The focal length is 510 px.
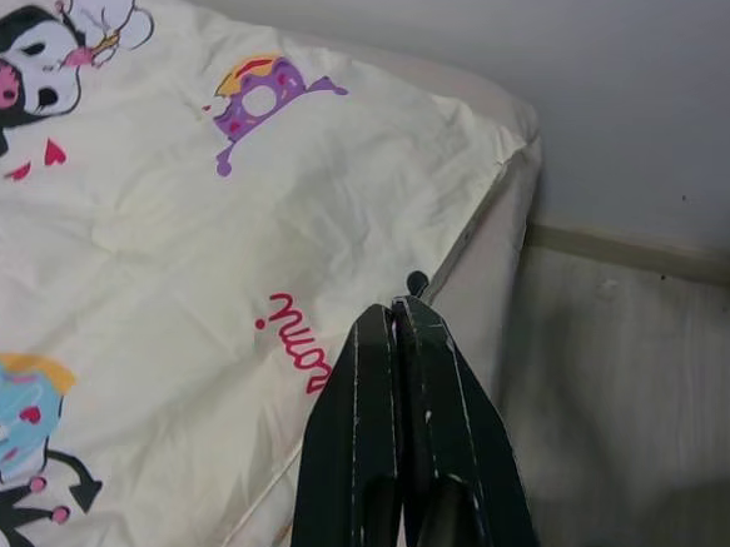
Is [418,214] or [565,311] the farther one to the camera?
[565,311]

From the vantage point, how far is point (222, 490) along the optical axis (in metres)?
0.306

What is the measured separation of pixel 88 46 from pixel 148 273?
0.234 meters

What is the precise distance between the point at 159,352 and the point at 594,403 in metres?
0.677

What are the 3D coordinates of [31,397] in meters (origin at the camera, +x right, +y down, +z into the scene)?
(-0.223, 0.083, 0.334)

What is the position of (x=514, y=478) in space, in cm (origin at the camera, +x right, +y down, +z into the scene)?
(1.9, 2.7, 6.7)

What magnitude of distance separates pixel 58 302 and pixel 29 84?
8.29 inches

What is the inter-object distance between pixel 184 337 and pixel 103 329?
0.063 m

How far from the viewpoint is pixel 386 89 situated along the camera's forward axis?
0.415 m

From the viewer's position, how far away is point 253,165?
380 mm

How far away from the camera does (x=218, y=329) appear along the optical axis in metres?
0.336

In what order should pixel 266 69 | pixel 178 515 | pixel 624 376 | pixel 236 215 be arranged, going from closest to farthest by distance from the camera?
pixel 178 515 → pixel 236 215 → pixel 266 69 → pixel 624 376

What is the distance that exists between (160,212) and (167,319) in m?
0.088

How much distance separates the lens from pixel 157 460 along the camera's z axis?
31.1 cm

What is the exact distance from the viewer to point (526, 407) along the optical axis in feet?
2.594

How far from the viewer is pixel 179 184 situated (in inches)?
15.17

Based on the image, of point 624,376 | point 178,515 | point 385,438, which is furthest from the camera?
point 624,376

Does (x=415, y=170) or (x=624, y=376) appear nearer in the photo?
(x=415, y=170)

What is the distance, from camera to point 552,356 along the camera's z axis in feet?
2.671

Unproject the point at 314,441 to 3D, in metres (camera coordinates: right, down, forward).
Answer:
(-0.007, 0.024, 0.073)

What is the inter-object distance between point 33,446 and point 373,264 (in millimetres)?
251

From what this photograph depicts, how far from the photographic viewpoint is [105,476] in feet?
1.011

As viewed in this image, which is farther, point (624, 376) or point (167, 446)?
point (624, 376)
